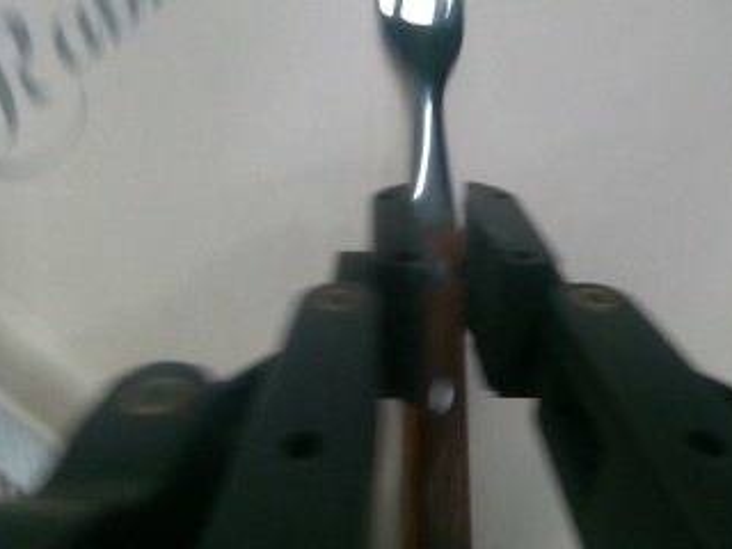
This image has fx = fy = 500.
1. What's the range from the camera to the wood-handled steel fork at (428, 147) (cm)? A rough figure will do.
12 centimetres
2. what is distance of point (307, 362) to the camera
(in cm) A rough figure will do.
7 centimetres
3. Estimate depth: point (465, 122). (in cm) A rough figure will do.
13 centimetres
4. Camera distance of point (344, 120) (cm)? A rough figure will do.
13 centimetres
5. Along the viewing direction, how far away is point (385, 106) (cm)? A rough figure will do.
13 centimetres
6. Please report the distance between the lens and point (678, 282). (in cm) A rough figure will do.
13 centimetres
